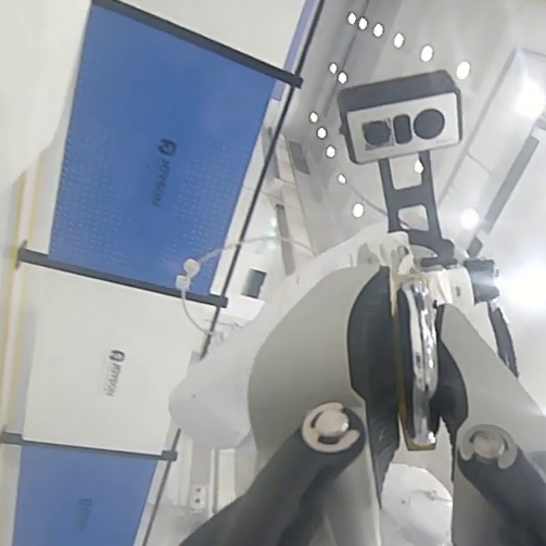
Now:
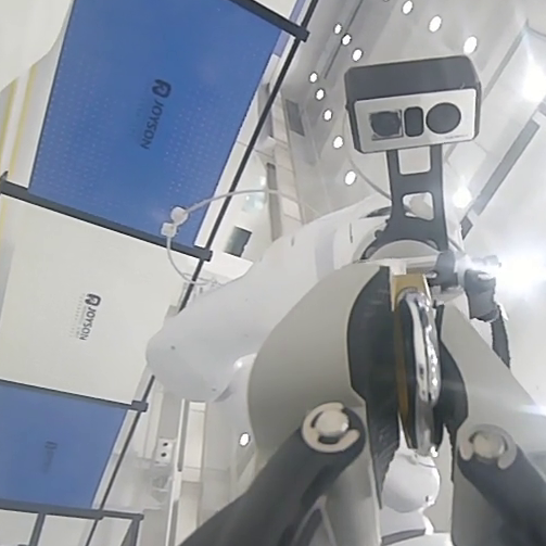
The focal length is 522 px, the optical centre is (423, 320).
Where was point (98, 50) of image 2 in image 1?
[104, 116]
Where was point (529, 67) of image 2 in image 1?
[523, 85]
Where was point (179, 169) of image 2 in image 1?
[190, 221]
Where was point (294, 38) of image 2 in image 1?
[290, 86]
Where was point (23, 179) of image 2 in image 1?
[42, 246]
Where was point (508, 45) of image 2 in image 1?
[500, 66]
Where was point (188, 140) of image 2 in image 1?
[196, 193]
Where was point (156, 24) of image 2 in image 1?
[157, 86]
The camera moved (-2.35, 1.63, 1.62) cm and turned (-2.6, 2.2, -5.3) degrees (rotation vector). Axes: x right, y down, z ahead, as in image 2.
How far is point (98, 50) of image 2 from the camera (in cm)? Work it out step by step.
Same point in image 1: (104, 116)
Lens distortion: too large to triangulate
Depth ≈ 253.4 cm
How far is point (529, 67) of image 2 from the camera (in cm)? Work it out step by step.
Same point in image 1: (523, 85)
Lens distortion: small
Without the rotation = (523, 85) rotated by (2.6, -2.2, 5.3) degrees = (527, 67)
Shift in x = 527 − 529 = -2 px, too small to triangulate
Depth ≈ 598.8 cm
